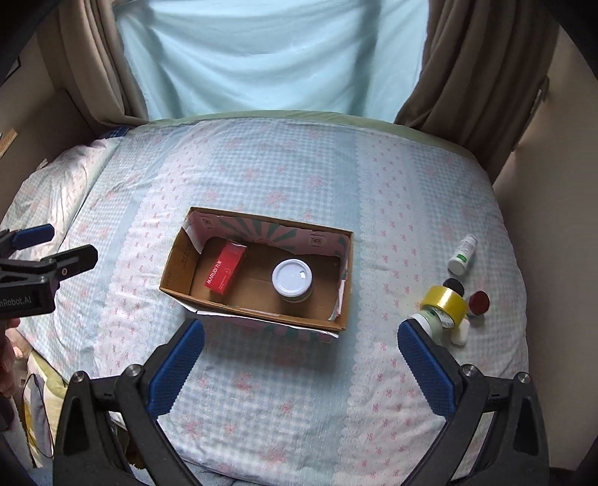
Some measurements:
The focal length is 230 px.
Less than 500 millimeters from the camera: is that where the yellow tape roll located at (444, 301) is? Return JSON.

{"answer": true}

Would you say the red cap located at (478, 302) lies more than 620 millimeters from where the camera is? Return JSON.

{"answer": false}

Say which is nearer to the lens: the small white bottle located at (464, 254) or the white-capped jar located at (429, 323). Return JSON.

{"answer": "white-capped jar"}

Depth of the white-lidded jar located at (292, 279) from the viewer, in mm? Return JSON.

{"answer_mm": 400}

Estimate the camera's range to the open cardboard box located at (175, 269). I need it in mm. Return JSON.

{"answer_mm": 386}

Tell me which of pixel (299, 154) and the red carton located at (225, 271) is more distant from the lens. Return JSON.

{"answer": "pixel (299, 154)"}

